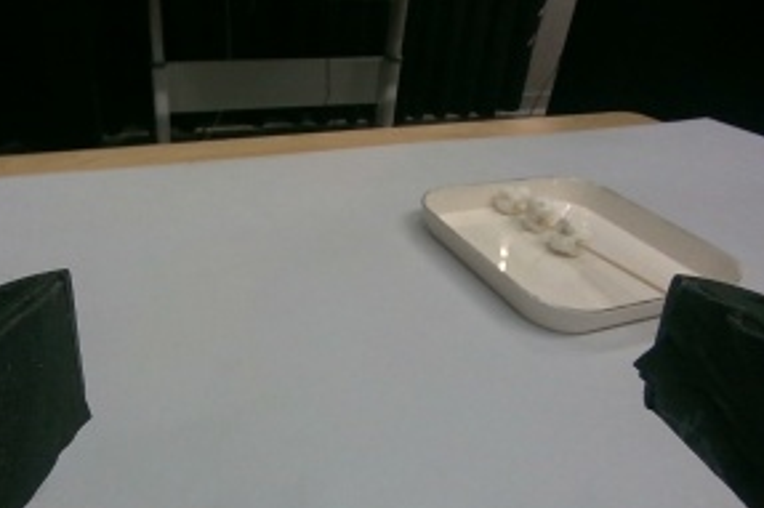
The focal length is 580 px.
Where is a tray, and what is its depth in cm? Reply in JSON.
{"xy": [597, 291], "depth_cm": 33.1}
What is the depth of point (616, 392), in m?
0.262
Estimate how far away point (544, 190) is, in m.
0.426
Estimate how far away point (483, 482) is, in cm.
21.5
